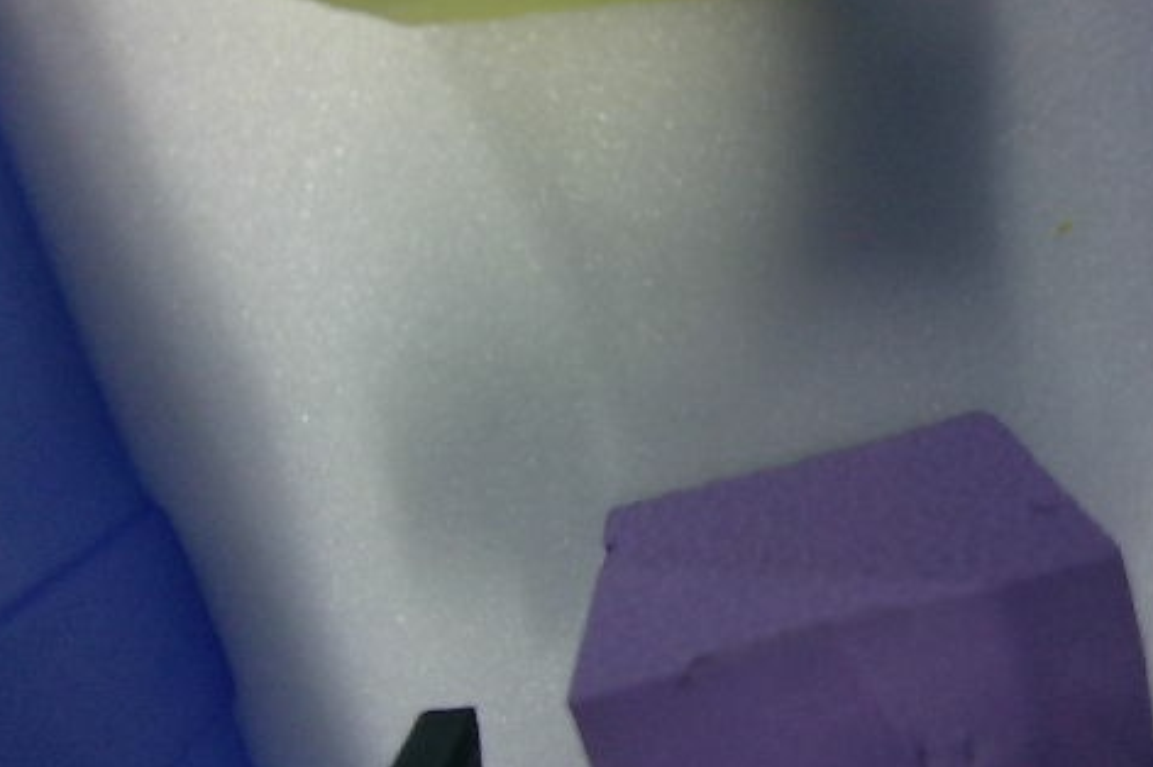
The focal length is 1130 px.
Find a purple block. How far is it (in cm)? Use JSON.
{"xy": [868, 668], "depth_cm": 12.9}
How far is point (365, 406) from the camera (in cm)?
16.8
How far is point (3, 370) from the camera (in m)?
0.152
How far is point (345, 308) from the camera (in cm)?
16.6
